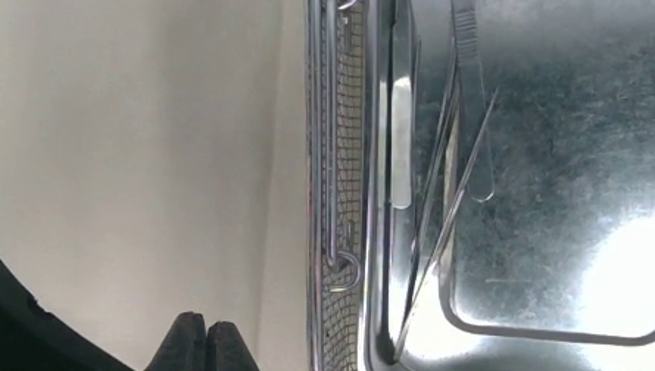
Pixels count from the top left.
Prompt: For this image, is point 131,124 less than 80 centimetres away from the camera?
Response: Yes.

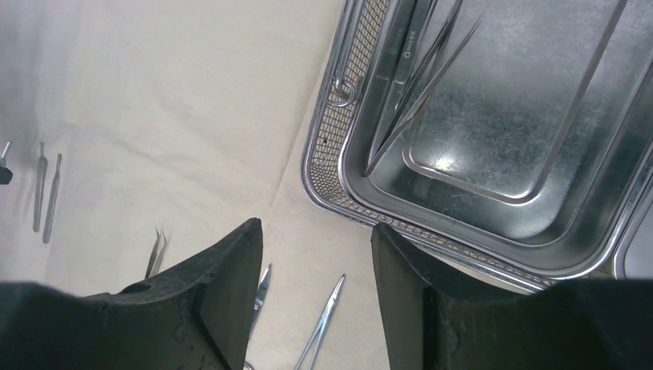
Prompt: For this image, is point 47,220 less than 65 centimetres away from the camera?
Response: Yes.

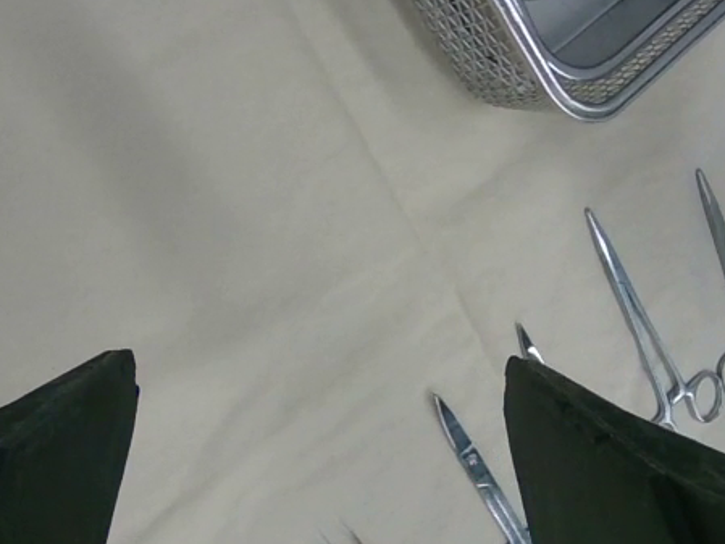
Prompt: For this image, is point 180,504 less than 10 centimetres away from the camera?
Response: No.

